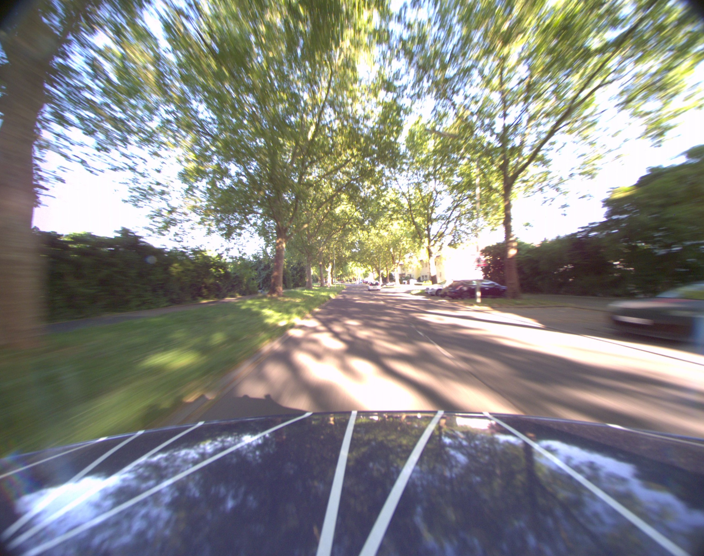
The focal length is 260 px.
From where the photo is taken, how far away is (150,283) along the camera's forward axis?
14.9 metres

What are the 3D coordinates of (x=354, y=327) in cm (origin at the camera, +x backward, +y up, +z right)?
(-868, -171, 9)

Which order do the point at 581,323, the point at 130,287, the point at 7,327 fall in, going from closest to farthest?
the point at 7,327 → the point at 581,323 → the point at 130,287

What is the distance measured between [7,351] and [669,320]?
1246cm

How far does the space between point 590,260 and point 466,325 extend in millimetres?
13894

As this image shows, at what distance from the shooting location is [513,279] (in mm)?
14066

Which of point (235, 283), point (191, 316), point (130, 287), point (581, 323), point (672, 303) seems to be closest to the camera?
point (672, 303)

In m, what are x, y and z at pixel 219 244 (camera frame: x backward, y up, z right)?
(-20.47, 2.59, -10.53)

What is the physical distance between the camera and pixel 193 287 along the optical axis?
73.3 feet

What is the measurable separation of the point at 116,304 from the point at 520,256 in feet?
86.3

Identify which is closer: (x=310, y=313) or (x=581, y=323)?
(x=581, y=323)

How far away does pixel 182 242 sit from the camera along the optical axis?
17.6 meters

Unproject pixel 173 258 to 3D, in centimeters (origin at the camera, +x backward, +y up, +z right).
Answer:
(-1736, 131, -1200)

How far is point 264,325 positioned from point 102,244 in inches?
433

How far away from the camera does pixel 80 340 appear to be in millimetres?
6398

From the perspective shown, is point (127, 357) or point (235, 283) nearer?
point (127, 357)

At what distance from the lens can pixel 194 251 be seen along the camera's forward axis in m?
18.1

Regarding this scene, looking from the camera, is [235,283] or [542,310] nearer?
[542,310]

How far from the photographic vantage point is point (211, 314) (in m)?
10.8

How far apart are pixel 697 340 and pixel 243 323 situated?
11.5 m

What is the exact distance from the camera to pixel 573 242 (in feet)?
49.9

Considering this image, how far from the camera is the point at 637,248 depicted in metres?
12.6

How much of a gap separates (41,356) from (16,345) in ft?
1.22
